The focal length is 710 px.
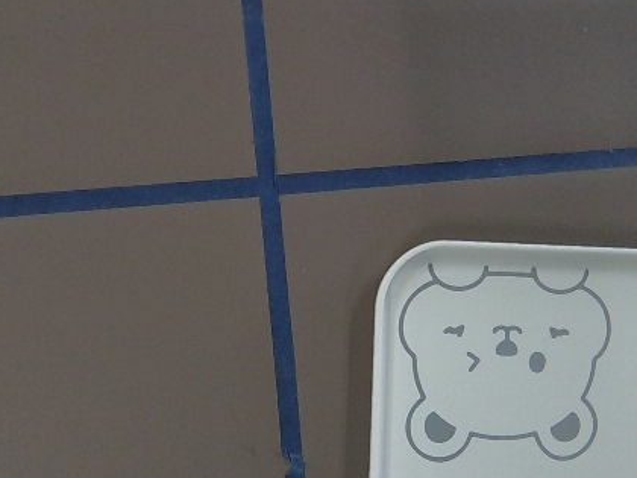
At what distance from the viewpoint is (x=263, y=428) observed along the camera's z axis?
34.2 cm

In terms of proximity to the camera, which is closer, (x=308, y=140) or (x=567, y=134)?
(x=308, y=140)

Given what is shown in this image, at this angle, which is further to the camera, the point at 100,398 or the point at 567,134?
the point at 567,134

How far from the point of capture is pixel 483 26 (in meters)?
0.37

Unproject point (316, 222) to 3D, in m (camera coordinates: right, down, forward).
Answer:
(-0.001, -0.008, 0.349)

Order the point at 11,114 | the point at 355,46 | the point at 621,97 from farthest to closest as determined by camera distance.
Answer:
the point at 621,97 → the point at 355,46 → the point at 11,114

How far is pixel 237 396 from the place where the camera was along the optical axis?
34.1 centimetres

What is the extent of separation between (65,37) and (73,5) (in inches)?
0.61

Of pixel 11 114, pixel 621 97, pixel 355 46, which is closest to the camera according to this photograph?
pixel 11 114

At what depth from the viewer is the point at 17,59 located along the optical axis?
0.33 m

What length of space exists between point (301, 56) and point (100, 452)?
0.21m

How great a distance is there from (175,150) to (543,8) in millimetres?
204

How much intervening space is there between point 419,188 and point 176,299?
0.435 feet

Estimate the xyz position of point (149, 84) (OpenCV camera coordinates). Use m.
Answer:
(-0.081, -0.074, 0.337)

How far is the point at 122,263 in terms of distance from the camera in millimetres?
334

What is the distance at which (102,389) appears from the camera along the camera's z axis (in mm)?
331

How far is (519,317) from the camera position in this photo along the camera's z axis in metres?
0.36

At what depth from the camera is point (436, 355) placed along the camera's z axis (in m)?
0.35

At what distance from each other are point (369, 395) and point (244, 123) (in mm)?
147

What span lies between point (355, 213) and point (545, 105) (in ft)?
0.38

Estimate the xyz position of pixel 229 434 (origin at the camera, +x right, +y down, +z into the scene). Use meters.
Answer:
(-0.043, 0.095, 0.340)

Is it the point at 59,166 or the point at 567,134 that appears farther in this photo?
the point at 567,134

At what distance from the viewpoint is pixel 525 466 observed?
0.36 metres
